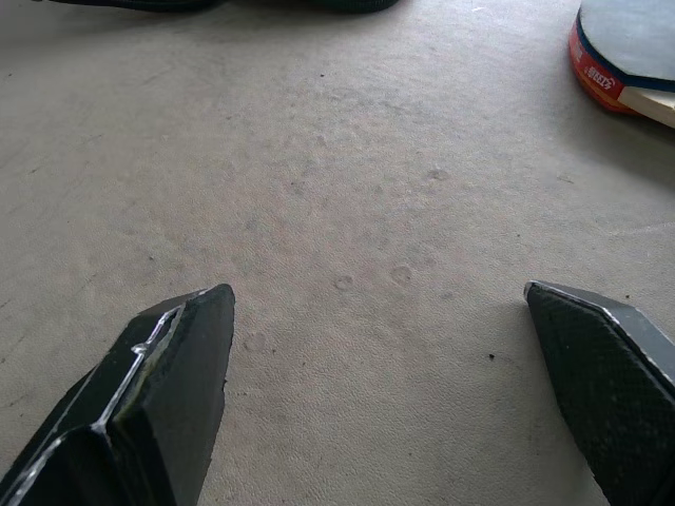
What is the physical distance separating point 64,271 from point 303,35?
0.141 m

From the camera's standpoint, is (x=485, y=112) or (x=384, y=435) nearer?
(x=384, y=435)

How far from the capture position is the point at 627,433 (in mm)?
65

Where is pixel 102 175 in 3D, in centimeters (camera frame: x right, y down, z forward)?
(-7.7, -2.6, 13.8)

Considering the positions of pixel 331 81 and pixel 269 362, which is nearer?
pixel 269 362

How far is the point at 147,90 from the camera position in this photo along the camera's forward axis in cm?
16.8

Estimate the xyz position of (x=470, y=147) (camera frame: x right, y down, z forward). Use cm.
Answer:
(4.6, -3.5, 13.8)

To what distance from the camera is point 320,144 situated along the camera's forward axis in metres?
0.142

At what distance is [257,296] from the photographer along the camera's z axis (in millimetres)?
109

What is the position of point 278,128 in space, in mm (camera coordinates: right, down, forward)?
(-19, -45, 148)

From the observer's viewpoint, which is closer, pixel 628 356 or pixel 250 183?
pixel 628 356

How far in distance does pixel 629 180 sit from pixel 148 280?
0.145 meters

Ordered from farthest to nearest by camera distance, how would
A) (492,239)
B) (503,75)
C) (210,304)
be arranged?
(503,75) > (492,239) > (210,304)

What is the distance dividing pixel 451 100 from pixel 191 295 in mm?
120

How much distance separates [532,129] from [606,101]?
2.7 cm

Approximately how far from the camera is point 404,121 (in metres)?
0.146

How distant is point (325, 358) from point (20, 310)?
0.082 m

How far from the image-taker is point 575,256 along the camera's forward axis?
0.368 ft

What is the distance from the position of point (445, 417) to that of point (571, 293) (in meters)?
0.037

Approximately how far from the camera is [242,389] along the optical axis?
95mm

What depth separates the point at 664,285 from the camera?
0.106 m

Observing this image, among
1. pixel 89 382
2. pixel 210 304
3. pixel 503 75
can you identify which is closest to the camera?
pixel 89 382

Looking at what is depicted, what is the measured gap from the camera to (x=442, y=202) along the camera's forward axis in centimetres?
12.5
